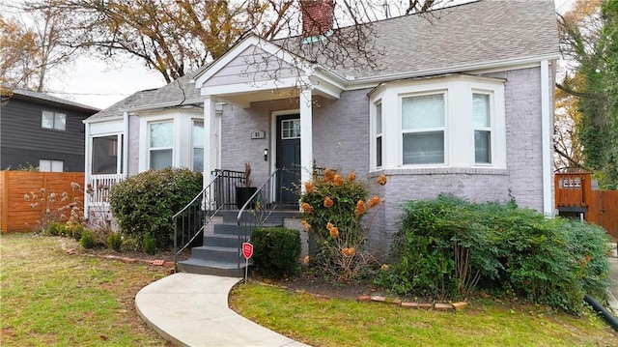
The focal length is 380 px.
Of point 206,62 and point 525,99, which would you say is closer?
point 525,99

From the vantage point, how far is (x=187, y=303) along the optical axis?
509 centimetres

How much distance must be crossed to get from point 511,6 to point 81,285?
35.5 ft

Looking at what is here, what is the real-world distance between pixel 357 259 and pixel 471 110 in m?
3.48

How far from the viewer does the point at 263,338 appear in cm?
394

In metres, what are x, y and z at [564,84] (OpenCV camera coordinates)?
(14.37, -5.00, 21.56)

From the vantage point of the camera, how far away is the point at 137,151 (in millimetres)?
11477

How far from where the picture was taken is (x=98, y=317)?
4664 mm

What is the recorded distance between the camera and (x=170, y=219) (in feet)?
27.3

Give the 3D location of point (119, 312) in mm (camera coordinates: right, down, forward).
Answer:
(-2405, 1763, 4859)

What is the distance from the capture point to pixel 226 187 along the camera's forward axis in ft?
30.3

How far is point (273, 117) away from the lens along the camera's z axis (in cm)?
956

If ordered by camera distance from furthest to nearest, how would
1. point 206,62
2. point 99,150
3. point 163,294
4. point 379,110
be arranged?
point 206,62
point 99,150
point 379,110
point 163,294

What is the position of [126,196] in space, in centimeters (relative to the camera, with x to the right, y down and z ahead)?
(-394, 50, 825)

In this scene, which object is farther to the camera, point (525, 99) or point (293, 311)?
point (525, 99)

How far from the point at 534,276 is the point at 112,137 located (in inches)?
496

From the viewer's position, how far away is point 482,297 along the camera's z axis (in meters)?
5.62

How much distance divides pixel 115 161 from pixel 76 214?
10.1 ft

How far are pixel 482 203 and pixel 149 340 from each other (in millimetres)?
5735

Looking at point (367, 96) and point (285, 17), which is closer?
point (285, 17)

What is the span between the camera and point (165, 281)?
6137 millimetres

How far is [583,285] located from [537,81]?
362cm

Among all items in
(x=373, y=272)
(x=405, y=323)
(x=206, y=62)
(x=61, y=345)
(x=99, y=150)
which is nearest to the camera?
(x=61, y=345)
